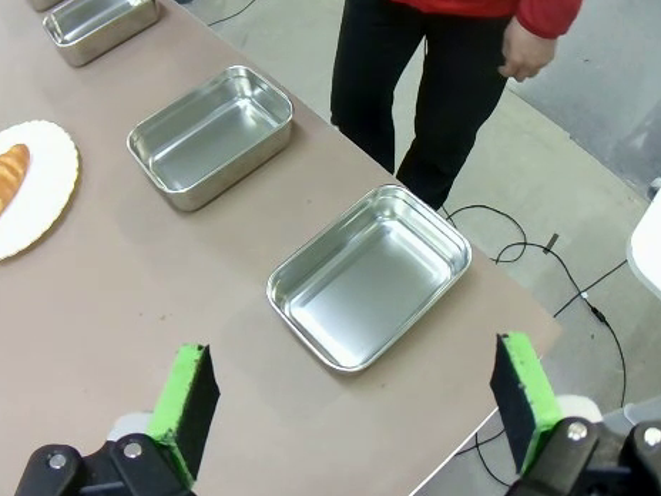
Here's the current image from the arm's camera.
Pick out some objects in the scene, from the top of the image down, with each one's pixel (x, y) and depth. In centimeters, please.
rectangular metal tray: [207, 140], 63.9 cm
rectangular metal tray: [356, 287], 53.6 cm

